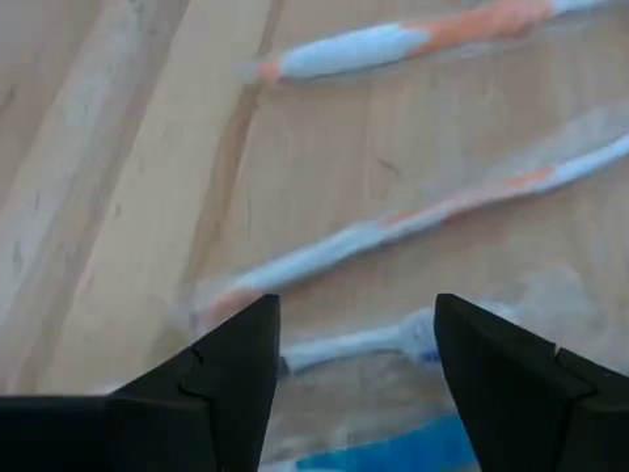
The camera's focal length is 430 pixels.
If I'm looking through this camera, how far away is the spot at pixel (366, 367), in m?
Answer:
Approximately 0.122 m.
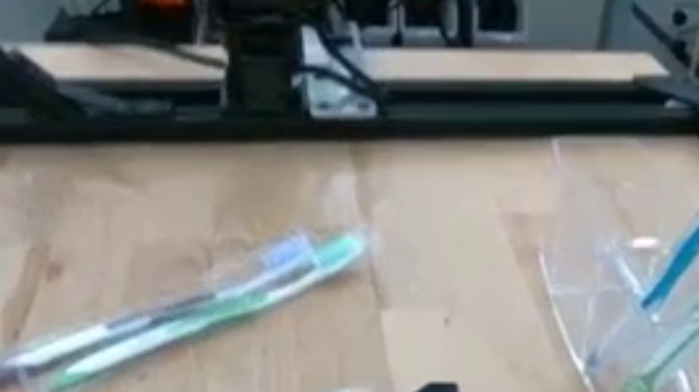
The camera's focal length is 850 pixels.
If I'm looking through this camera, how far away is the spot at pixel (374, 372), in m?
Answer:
Approximately 0.453 m.
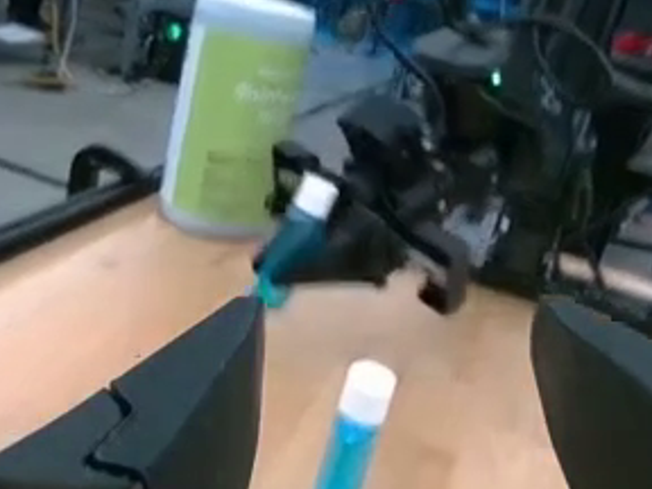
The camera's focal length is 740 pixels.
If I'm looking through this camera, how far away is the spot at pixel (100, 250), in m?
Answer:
Approximately 0.594 m.
